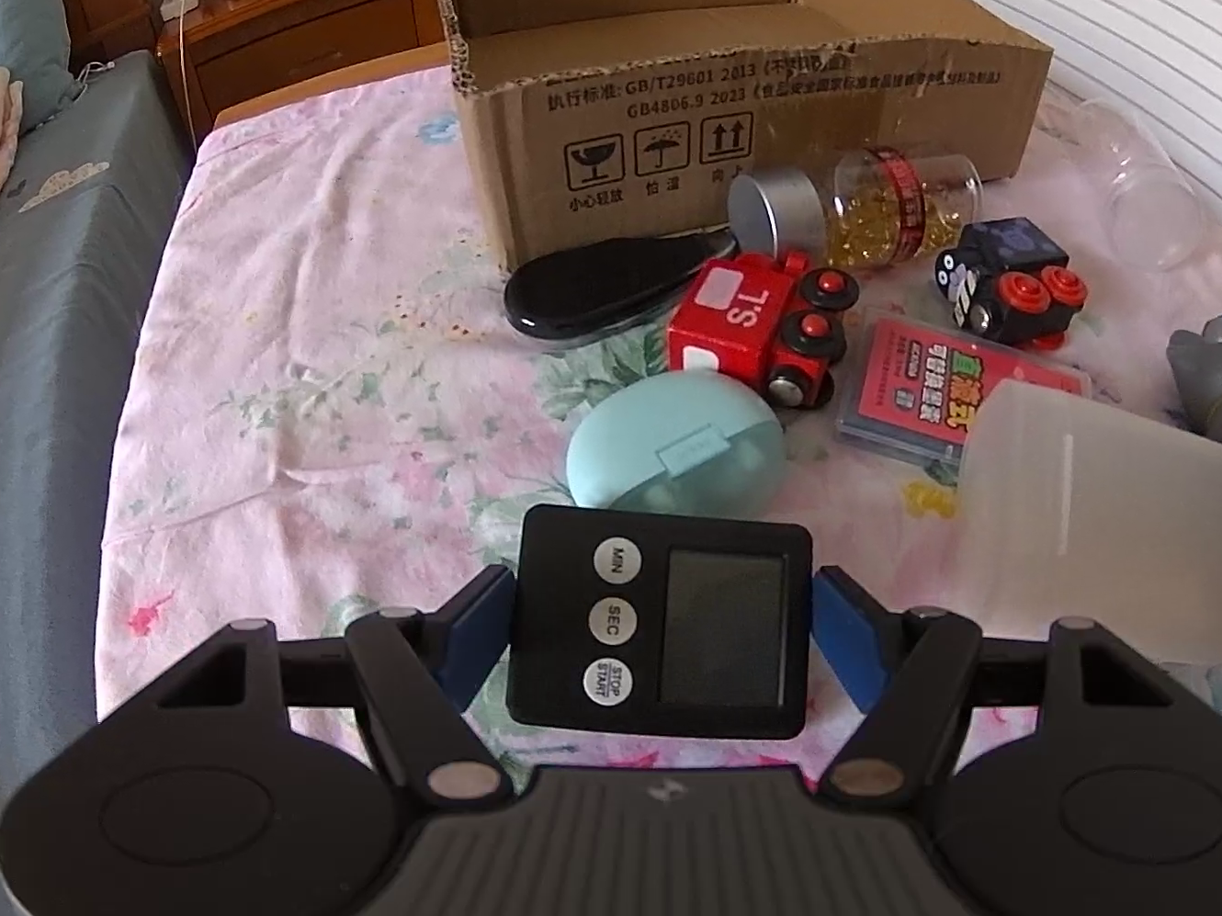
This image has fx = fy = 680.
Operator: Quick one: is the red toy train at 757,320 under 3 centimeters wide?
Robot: No
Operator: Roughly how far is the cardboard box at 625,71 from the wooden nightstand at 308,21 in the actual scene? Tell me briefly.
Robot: My estimate is 98.2 centimeters.
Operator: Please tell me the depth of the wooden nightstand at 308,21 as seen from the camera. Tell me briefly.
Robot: I'd say 83.1 centimeters.
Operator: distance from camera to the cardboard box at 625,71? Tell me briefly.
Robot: Roughly 19.5 centimeters.
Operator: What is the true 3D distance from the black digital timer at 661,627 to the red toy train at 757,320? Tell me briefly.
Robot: Around 9.6 centimeters, point to point.
